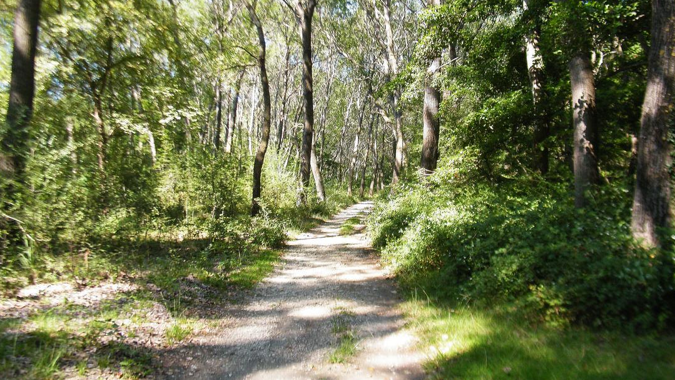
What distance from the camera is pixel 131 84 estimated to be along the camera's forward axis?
12707mm

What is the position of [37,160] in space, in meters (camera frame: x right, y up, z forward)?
(-4.58, 0.45, 6.11)

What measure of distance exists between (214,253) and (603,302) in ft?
27.2

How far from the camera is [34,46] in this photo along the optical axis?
7716mm

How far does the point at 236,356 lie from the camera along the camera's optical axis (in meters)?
4.69

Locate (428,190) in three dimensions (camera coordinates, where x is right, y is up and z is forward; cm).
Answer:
(271, -2, 1123)

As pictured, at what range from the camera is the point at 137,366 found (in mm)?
4121

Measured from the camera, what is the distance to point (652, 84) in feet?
15.6

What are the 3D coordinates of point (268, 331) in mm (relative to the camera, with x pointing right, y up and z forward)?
(-952, -1980, 5470)

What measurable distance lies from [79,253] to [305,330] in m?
4.14

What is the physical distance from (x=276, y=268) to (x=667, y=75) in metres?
8.14

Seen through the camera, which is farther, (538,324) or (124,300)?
(124,300)

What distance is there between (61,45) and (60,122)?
3468mm

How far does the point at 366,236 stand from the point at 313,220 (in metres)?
5.98

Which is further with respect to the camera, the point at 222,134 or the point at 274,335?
the point at 222,134

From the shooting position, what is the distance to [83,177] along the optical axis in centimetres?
667

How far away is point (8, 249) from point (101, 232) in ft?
4.23

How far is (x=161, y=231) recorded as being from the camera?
28.7 feet

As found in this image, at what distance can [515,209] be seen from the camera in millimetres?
6839

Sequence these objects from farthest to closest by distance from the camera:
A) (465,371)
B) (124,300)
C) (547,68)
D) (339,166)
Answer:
1. (339,166)
2. (547,68)
3. (124,300)
4. (465,371)

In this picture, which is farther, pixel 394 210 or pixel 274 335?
pixel 394 210

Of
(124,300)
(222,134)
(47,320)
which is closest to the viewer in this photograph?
(47,320)

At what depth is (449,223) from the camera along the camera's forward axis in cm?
756
